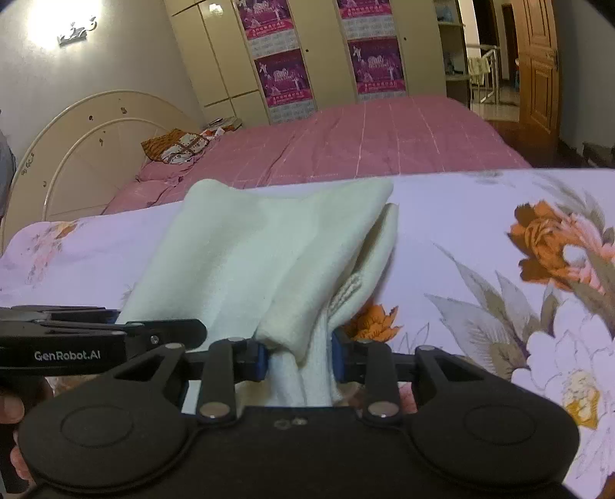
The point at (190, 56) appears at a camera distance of 1.82 m.
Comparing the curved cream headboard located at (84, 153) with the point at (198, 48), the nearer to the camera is the curved cream headboard located at (84, 153).
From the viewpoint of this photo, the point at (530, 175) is 0.25 m away.
